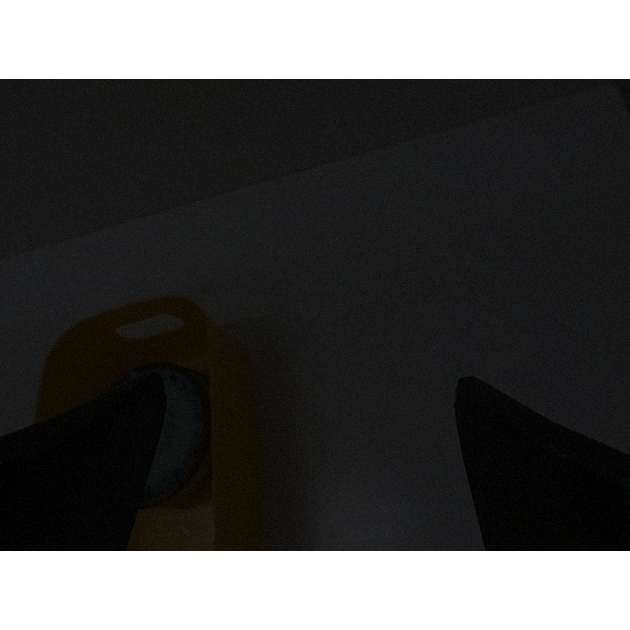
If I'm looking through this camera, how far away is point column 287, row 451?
Roughly 53 centimetres.
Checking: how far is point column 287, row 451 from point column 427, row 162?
Roughly 37 centimetres.
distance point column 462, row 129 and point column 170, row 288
Best guess: 42 centimetres.
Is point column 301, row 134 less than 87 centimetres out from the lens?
yes
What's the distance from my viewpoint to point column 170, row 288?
Its depth is about 67 centimetres.
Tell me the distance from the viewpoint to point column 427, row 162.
61 centimetres, roughly.
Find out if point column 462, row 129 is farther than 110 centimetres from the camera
no
